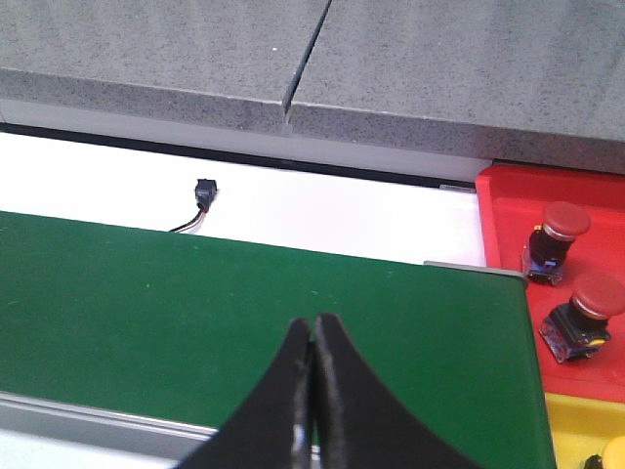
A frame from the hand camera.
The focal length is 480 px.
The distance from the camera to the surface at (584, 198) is 51.5 cm.
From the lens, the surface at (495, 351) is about 32.8 cm away.
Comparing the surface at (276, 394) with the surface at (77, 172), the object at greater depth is the surface at (77, 172).
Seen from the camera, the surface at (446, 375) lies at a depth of 31.6 cm.
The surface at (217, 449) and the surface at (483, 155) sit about 48.1 cm from each other.
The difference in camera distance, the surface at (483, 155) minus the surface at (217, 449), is 43.0 cm.
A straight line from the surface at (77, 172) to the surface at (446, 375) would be 45.9 cm long.
